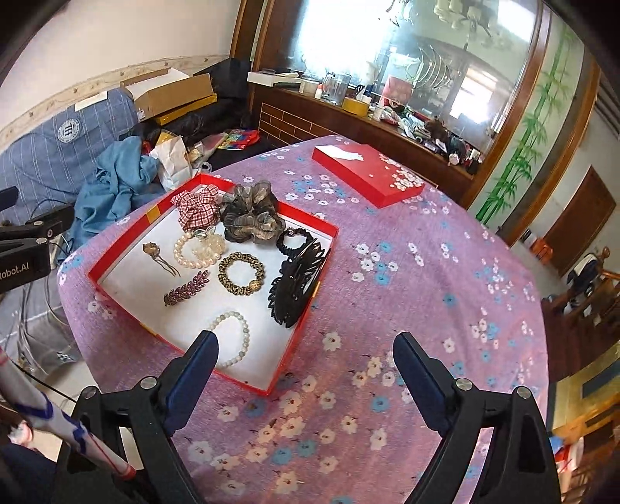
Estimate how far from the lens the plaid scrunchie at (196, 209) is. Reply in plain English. The camera sees the plaid scrunchie at (196, 209) at a depth of 0.305 m.
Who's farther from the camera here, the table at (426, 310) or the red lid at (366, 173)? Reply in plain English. As for the table at (426, 310) and the red lid at (366, 173), the farther away is the red lid.
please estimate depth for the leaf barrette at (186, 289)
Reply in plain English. Looking through the camera, the leaf barrette at (186, 289) is about 0.258 m away.
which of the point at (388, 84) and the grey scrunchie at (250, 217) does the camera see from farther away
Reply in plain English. From the camera's viewpoint, the farther of the point at (388, 84) and the grey scrunchie at (250, 217) is the point at (388, 84).
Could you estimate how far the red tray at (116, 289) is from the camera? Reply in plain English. The red tray at (116, 289) has a depth from the camera of 0.232 m.
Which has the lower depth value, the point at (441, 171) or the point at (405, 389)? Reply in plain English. Between the point at (441, 171) and the point at (405, 389), the one that comes first in depth is the point at (405, 389).
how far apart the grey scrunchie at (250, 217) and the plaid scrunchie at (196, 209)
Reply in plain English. The grey scrunchie at (250, 217) and the plaid scrunchie at (196, 209) are 0.088 m apart.
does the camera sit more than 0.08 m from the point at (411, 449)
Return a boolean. true
